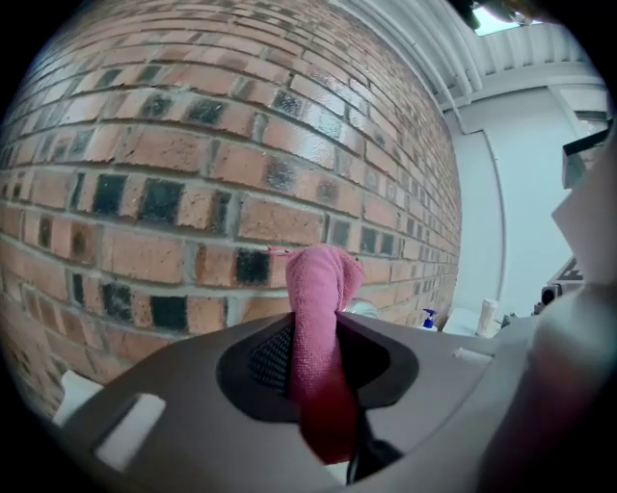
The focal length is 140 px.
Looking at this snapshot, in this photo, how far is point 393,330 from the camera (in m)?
0.070

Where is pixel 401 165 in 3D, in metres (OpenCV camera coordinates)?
(0.243, -0.209, 0.322)

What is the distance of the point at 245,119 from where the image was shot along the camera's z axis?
14.5 centimetres

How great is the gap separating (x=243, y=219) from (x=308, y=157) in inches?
4.96

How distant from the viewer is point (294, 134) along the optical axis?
179 mm

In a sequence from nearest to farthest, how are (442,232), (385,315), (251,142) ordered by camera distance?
(251,142) → (385,315) → (442,232)

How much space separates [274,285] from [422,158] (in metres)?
0.625

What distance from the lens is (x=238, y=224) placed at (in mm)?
157

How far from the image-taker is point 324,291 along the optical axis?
10.3 centimetres

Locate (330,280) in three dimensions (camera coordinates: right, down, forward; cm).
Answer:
(1.5, 2.9, 10.9)

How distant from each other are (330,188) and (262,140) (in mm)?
117

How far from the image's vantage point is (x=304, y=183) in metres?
0.193

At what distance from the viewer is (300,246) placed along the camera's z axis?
197mm

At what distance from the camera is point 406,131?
0.347 m

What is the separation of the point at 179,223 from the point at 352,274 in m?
0.183

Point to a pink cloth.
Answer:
(321, 308)

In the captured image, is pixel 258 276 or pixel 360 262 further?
pixel 360 262

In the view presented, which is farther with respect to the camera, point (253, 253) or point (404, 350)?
point (253, 253)
